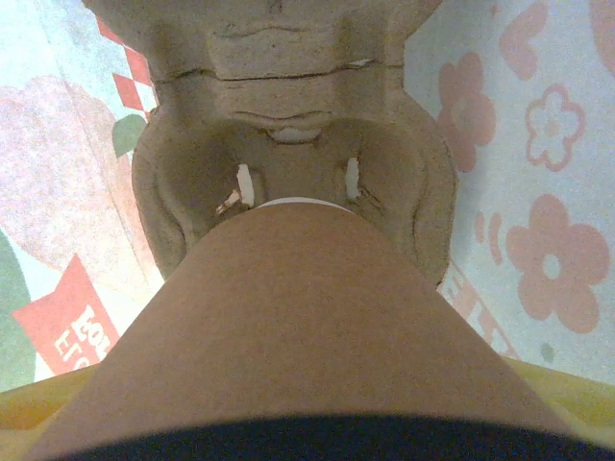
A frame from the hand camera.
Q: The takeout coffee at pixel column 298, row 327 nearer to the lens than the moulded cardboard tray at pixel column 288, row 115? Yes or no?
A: Yes
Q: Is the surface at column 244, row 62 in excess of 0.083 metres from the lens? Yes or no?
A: Yes
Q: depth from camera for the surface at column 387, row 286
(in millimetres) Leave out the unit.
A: 76
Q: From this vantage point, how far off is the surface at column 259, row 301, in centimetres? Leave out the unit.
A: 6.9
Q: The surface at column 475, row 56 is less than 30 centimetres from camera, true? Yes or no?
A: Yes
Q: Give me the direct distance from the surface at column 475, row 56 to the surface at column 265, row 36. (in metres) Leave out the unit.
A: 0.103
